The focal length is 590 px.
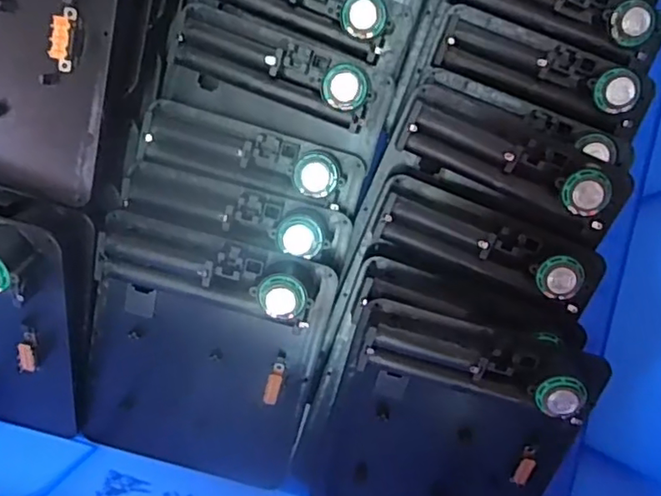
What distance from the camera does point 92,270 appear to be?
270 millimetres

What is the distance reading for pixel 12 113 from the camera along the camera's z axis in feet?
0.848

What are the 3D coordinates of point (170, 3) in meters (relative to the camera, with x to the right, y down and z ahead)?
(-0.076, -0.117, 0.291)

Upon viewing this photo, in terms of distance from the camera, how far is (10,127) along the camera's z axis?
0.260 metres

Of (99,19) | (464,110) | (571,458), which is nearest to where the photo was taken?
(99,19)

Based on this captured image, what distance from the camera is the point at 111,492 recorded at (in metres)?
0.265

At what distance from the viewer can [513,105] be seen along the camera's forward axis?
0.951ft

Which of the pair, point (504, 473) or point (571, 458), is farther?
point (571, 458)

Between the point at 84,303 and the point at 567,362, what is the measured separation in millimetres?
219

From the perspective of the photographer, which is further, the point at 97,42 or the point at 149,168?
the point at 149,168

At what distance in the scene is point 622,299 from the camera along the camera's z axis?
12.48 inches

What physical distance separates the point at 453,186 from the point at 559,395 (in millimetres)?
105

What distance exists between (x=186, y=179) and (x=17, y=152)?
72mm

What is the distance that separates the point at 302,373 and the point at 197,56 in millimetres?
162

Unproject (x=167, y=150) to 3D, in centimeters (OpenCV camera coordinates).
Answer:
(-7.8, -4.7, 29.0)

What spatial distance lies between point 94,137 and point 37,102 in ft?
0.097

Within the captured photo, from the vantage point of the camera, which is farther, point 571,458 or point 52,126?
point 571,458

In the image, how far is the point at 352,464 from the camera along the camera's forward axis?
11.86 inches

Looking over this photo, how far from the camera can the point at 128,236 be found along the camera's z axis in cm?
26.9

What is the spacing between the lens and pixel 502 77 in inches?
11.41

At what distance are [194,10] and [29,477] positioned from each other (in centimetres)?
22.7

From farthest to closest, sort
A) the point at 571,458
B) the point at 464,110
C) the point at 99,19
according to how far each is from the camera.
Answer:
the point at 571,458
the point at 464,110
the point at 99,19

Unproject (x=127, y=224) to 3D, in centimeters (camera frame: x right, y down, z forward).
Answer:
(-9.3, -1.1, 27.3)
